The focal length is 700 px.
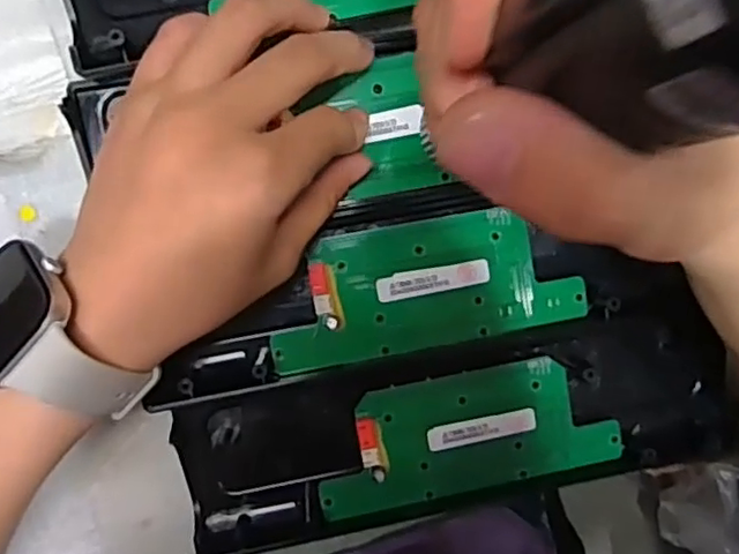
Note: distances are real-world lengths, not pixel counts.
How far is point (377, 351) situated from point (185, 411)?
86 millimetres

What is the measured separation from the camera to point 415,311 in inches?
11.88

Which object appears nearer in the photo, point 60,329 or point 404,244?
point 60,329

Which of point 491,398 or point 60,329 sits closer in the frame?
point 60,329

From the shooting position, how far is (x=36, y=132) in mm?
294

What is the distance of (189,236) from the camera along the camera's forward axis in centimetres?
22.3

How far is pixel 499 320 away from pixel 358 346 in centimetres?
6.3

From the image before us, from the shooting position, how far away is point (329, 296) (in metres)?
0.294

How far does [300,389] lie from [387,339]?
1.76 inches

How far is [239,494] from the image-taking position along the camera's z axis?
11.92 inches

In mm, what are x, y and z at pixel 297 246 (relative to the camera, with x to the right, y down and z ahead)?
(-27, -11, 262)

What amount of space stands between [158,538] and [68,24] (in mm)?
222

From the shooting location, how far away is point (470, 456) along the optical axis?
30.7 centimetres

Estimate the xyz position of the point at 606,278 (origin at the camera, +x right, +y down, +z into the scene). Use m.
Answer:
(0.106, 0.001, 0.309)

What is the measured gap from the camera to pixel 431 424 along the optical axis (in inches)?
11.96

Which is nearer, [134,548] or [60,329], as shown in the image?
[60,329]

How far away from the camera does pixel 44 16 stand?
29.2cm

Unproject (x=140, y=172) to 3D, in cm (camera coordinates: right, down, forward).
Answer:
(-7.4, -3.4, 22.9)

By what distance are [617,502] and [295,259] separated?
3.612ft

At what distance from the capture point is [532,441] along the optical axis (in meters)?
0.308

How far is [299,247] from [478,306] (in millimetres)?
88
